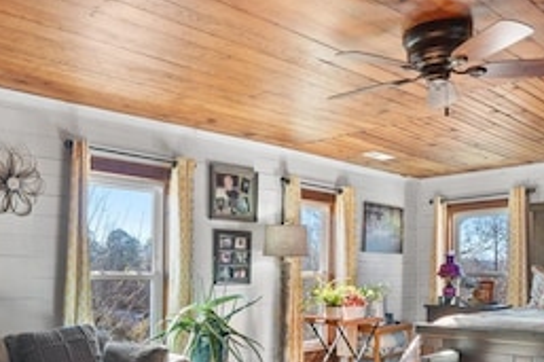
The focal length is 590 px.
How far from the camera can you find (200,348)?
13.1ft

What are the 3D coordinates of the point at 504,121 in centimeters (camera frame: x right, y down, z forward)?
(170, -40, 478)

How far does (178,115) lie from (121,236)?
1.02 meters

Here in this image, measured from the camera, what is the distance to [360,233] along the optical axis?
6.68 meters

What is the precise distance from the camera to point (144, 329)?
178 inches

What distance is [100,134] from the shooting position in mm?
4253

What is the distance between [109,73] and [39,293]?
4.99 ft

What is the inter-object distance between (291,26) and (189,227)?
222 cm

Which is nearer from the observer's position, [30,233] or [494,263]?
[30,233]

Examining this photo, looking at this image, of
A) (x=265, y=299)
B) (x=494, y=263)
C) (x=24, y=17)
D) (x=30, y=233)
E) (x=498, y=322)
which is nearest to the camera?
(x=24, y=17)

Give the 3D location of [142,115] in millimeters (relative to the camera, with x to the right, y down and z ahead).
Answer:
(-988, -472, 4449)

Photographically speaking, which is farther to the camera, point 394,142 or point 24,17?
point 394,142

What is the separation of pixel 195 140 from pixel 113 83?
136 centimetres

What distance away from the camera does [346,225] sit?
248 inches

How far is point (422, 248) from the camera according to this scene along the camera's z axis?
7381 mm

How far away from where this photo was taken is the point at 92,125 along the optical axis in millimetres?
4208

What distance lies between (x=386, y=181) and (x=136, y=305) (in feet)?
12.1

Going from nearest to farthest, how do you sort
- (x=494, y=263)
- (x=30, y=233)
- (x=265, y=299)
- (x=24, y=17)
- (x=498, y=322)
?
1. (x=24, y=17)
2. (x=30, y=233)
3. (x=498, y=322)
4. (x=265, y=299)
5. (x=494, y=263)

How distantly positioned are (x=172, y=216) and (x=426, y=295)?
3814mm

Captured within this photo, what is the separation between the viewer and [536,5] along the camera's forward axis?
9.20ft

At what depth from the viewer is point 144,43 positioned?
3.06 metres

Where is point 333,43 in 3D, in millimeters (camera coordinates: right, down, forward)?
(281, -659, 3144)

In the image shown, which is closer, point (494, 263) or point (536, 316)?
point (536, 316)
